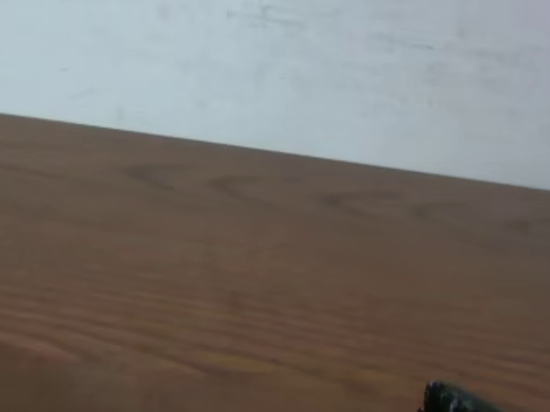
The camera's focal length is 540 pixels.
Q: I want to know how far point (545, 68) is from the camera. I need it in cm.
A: Roughly 64.5 cm.
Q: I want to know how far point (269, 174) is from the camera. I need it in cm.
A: Roughly 57.7 cm.
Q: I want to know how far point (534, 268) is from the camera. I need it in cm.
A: Roughly 52.8 cm.
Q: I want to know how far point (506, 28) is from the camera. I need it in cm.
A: Roughly 61.8 cm.
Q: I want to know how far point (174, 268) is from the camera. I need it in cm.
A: Roughly 39.6 cm.
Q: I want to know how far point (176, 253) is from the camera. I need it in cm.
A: Roughly 41.2 cm.
